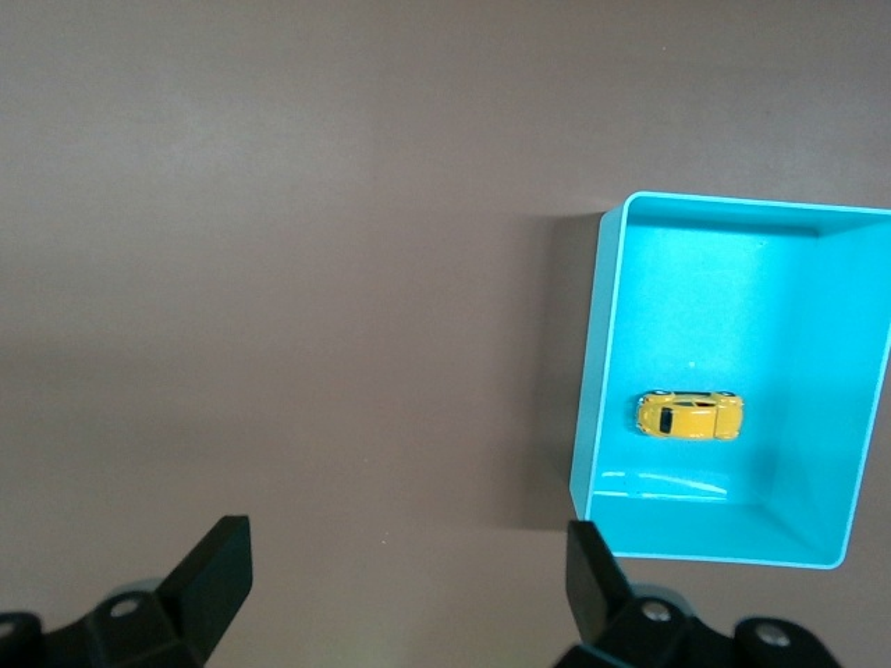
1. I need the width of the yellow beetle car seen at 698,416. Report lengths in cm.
about 4.6 cm
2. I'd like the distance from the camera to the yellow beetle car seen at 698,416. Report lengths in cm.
about 53.5 cm
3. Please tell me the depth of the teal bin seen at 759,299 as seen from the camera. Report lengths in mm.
about 547 mm
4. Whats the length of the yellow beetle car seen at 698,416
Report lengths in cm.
about 10.4 cm
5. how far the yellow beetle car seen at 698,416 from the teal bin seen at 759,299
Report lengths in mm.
about 137 mm
